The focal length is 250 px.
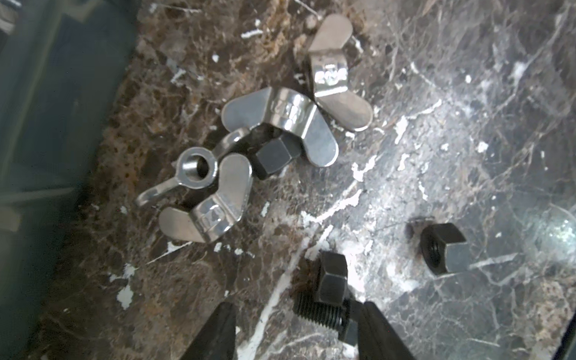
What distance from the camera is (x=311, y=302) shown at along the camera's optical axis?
122mm

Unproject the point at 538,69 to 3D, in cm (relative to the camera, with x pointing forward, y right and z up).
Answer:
(12.4, 12.9, 5.3)

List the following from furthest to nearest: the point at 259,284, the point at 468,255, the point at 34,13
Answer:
the point at 259,284
the point at 468,255
the point at 34,13

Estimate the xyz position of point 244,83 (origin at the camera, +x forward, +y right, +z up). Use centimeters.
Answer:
(12.4, -2.1, 4.4)

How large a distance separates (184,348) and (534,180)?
0.653 feet

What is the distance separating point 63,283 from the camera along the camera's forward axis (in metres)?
0.131

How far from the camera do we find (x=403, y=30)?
122 mm

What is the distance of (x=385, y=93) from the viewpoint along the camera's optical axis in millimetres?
124

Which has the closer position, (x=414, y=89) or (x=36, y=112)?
(x=36, y=112)

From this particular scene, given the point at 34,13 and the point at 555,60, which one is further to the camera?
the point at 555,60

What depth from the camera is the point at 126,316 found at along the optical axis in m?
0.132

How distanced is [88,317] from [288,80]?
0.149m

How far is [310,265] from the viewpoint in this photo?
0.430 feet

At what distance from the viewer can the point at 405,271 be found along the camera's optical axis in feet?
0.432

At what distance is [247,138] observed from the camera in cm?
10.9

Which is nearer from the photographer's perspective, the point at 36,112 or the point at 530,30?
the point at 36,112

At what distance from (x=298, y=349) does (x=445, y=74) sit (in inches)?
5.98

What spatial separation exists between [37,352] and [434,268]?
0.199 m

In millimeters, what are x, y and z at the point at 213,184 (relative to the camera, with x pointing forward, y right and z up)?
(117, -34, -2)

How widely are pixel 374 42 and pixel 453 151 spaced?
0.065 meters

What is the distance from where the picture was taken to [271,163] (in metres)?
0.107

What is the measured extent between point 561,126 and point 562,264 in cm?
6.9

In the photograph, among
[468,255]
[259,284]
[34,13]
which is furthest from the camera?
[259,284]
